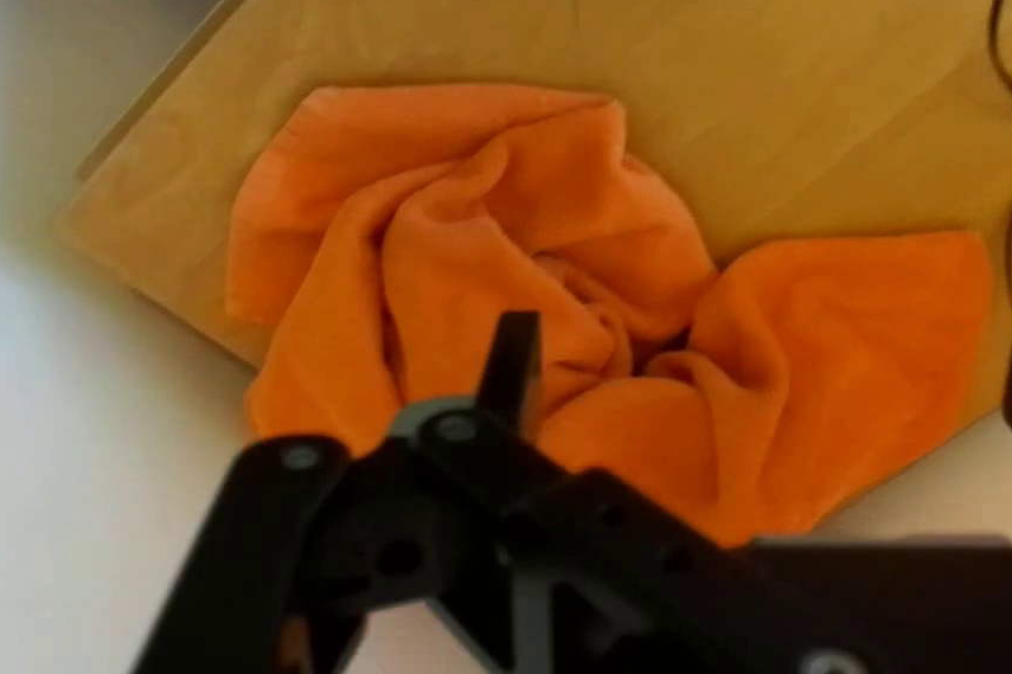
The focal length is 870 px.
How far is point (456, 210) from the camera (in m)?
0.41
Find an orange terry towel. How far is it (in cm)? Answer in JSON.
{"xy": [447, 204], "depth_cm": 41.2}
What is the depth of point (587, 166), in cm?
41.8
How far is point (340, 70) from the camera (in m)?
0.43
